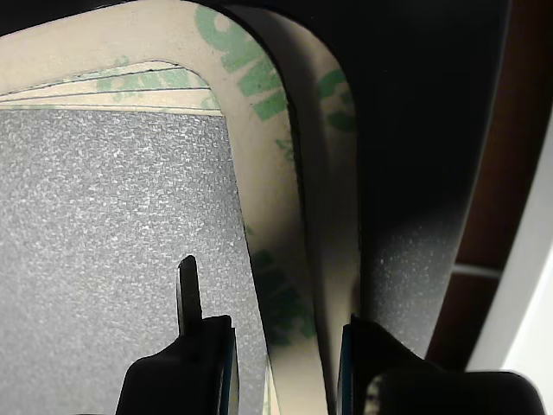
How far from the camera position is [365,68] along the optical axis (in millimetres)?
125

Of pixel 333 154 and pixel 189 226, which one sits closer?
pixel 333 154

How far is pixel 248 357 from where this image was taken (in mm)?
167

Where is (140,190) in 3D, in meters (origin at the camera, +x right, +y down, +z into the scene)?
(-0.035, -0.007, 0.141)

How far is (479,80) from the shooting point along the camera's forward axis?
12.6 cm

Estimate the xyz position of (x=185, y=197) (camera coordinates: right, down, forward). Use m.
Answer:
(-0.024, -0.006, 0.142)

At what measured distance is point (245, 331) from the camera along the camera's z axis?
16.2 cm

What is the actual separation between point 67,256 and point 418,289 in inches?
3.72

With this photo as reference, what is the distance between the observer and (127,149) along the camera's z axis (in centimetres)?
13.5

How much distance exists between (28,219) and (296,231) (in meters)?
0.078

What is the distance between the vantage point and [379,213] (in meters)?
0.144

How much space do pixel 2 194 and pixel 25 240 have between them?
0.015m

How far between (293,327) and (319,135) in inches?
1.55

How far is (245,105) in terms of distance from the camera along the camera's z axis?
0.322 feet

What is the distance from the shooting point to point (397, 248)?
0.149 m

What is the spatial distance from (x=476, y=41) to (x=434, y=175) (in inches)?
1.38

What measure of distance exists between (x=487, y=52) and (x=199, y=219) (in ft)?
0.262

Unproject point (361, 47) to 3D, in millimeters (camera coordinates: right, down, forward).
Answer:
(16, -37, 123)

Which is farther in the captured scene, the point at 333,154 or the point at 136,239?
the point at 136,239

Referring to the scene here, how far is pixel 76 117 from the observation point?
131 millimetres

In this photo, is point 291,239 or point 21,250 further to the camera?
point 21,250
